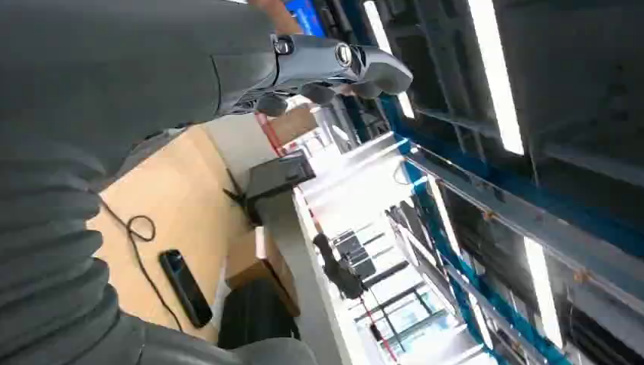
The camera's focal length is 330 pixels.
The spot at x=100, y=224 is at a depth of 471 mm.
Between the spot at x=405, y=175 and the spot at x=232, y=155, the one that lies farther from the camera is the spot at x=405, y=175.
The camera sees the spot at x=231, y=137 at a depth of 1532 mm.
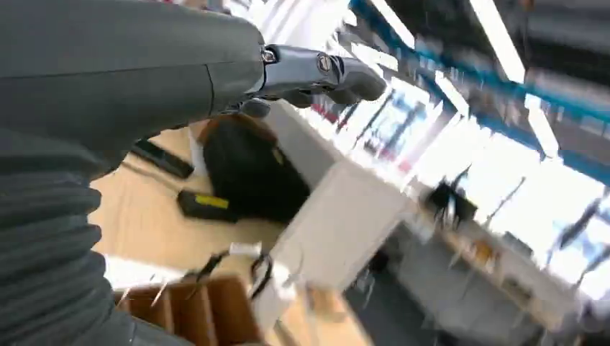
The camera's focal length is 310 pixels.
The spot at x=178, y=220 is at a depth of 505 mm.
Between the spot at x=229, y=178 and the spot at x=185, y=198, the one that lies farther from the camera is the spot at x=229, y=178.
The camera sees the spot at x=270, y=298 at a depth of 355 mm.
